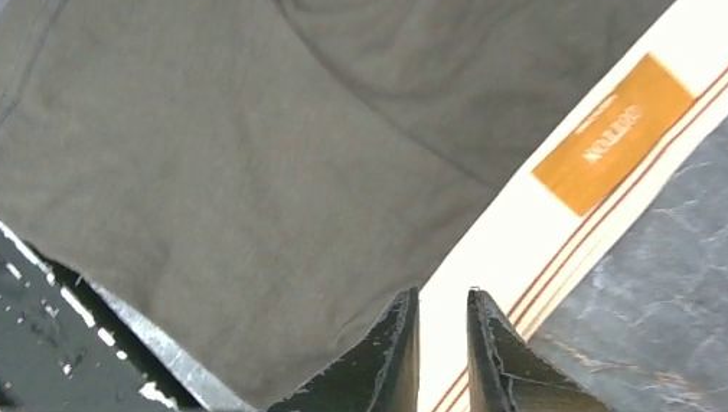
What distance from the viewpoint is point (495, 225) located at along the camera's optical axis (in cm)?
20.4

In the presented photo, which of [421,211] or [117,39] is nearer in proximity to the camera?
[421,211]

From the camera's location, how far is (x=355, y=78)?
220mm

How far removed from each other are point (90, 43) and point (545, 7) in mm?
162

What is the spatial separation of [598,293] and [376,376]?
0.134m

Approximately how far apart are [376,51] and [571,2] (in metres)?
0.069

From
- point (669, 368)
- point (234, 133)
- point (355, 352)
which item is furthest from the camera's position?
point (234, 133)

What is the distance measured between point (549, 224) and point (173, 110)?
0.137 metres

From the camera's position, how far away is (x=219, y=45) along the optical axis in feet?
0.756

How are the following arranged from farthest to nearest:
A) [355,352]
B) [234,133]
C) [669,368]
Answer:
1. [234,133]
2. [669,368]
3. [355,352]

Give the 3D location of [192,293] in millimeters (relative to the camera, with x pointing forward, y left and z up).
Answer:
(226, 59, -31)

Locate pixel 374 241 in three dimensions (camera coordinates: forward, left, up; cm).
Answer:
(21.5, -0.4, -1.2)

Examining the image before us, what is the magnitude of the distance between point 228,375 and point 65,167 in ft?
0.309

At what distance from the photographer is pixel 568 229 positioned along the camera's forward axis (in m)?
0.197

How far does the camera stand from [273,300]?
8.69 inches

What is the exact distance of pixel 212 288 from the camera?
0.225 m

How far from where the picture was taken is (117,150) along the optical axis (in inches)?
9.25

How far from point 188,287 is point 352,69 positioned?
95mm

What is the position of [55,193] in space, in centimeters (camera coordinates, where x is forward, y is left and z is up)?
(23.8, 10.8, 0.4)

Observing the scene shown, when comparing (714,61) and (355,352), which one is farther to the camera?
(714,61)

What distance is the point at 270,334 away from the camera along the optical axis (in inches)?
8.66

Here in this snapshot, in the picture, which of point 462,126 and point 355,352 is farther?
point 462,126

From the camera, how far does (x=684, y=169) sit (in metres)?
0.198
